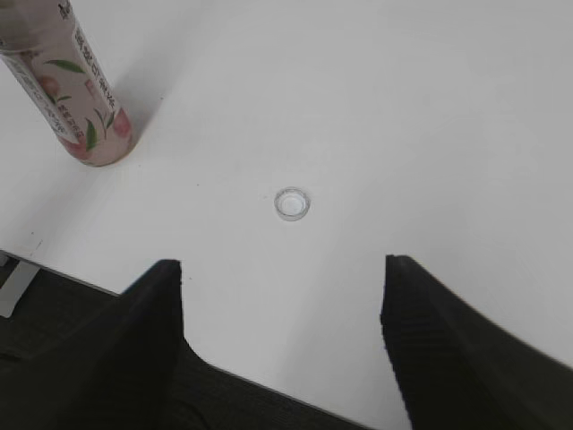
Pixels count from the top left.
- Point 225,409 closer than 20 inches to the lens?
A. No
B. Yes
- A
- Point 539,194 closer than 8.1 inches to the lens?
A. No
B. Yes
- A
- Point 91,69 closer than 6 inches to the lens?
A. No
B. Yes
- A
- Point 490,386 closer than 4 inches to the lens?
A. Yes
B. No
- A
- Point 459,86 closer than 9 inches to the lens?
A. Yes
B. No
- B
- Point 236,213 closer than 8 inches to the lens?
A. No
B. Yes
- A
